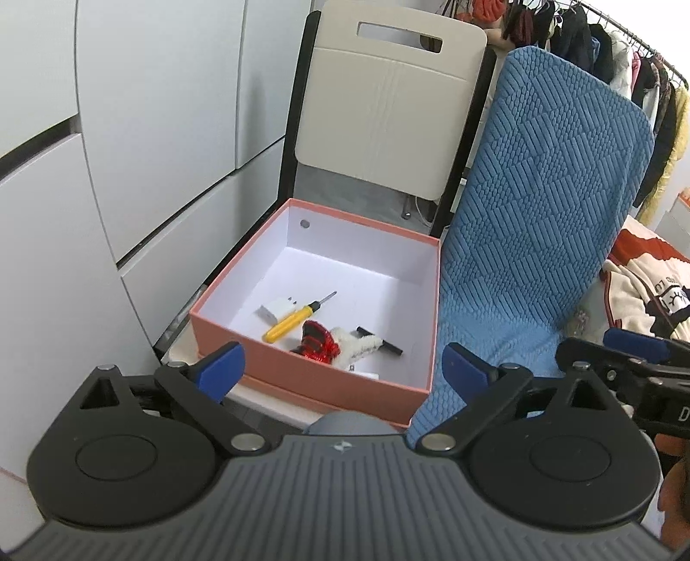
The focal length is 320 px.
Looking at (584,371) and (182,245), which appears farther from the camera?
(182,245)

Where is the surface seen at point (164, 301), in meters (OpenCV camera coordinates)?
(-0.345, 0.051, 0.549)

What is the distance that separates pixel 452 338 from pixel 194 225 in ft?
1.770

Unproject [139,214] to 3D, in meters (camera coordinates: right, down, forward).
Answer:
(-0.320, -0.093, 0.424)

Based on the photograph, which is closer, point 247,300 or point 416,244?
point 247,300

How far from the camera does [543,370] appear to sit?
551 mm

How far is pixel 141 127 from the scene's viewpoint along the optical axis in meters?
0.363

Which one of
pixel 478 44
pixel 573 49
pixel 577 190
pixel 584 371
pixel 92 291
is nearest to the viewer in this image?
pixel 584 371

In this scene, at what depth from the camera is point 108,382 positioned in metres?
0.077

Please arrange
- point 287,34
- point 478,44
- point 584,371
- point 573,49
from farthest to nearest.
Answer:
1. point 573,49
2. point 287,34
3. point 478,44
4. point 584,371

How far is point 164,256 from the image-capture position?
51.8cm

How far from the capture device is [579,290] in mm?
593

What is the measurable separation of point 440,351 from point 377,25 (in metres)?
0.598

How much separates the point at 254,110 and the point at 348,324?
50.8 cm

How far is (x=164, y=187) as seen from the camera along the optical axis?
0.466 m

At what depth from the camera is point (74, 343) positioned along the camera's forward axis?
0.331 metres

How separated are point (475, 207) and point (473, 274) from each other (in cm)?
14.9

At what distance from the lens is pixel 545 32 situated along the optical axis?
3.023ft

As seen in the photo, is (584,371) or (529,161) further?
(529,161)

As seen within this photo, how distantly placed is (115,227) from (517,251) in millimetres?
709

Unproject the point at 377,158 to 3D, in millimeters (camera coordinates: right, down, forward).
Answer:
(57, -217, 586)

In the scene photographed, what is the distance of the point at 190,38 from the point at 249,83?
0.738 feet

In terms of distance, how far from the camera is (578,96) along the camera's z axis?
1.336 feet
